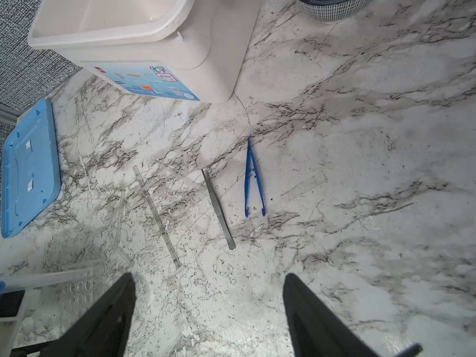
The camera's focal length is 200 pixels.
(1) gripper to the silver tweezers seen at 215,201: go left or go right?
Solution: right
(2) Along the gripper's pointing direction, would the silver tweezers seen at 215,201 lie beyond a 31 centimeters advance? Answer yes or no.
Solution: No
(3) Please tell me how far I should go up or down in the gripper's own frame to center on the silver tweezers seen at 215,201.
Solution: Down: 8.0 centimeters
